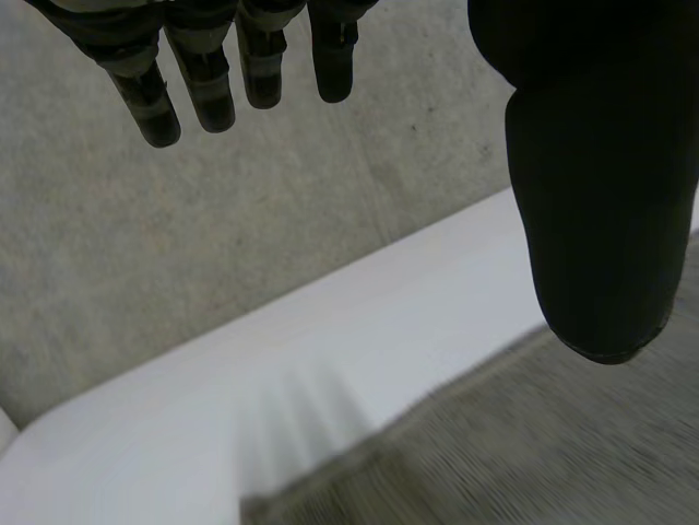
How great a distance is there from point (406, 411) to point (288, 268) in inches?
14.73

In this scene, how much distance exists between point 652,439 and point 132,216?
1.892 ft

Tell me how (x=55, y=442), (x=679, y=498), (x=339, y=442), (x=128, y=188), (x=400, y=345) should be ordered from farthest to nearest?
(x=128, y=188) > (x=55, y=442) > (x=400, y=345) > (x=339, y=442) > (x=679, y=498)

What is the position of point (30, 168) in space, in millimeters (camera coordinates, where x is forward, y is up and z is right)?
(513, 117, -387)

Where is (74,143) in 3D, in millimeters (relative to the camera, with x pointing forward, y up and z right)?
(522, 150, -338)

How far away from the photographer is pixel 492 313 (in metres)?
0.377

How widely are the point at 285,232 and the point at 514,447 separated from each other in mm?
454

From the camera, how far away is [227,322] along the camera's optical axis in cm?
62.3

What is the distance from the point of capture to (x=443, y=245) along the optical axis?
58.2cm

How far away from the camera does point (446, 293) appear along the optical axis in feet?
1.464

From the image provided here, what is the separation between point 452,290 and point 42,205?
1.651 feet

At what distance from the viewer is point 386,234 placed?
2.217 ft

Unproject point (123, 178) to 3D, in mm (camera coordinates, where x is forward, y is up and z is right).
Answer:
(546, 112, -290)

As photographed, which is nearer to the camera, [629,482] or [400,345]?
[629,482]

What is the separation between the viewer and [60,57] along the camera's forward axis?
0.500 meters

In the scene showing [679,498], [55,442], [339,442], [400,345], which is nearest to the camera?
[679,498]

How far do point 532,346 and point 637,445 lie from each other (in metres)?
0.107

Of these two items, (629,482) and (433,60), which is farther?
(433,60)

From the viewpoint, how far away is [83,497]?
1.150 feet

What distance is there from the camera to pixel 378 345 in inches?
15.74

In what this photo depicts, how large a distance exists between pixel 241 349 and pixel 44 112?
14.46 inches

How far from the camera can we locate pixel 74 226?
0.540 metres
